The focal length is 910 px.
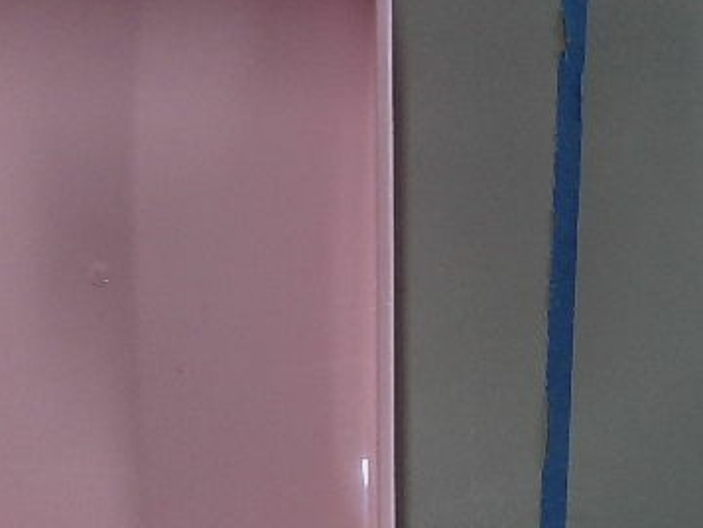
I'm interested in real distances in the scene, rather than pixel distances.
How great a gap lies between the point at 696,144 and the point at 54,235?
254mm

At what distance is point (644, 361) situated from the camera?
35.1cm

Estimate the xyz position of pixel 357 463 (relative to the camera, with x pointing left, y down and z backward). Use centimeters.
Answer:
(-0.2, 8.0, -36.5)

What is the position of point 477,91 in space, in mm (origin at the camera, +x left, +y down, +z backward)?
(-49, -67, -349)

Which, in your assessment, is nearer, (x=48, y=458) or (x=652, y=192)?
(x=652, y=192)

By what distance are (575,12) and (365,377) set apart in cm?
16.3

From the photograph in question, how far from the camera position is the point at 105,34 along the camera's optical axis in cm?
36.0

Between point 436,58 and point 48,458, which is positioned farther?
point 48,458

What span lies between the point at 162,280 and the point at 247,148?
0.063 metres

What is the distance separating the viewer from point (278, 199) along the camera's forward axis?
0.359m

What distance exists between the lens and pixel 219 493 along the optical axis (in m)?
0.371

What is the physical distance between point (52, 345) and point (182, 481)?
0.076 meters

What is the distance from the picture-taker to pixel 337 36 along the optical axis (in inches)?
13.81

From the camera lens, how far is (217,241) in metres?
0.363

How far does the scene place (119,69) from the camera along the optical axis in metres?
0.361

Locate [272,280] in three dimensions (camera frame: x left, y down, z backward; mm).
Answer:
(31, 7, -362)

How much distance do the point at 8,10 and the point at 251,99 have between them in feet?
0.335

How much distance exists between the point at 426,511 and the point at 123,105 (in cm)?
20.1

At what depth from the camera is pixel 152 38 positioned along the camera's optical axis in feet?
1.175

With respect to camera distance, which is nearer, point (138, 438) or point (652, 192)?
point (652, 192)

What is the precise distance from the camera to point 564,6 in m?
0.343
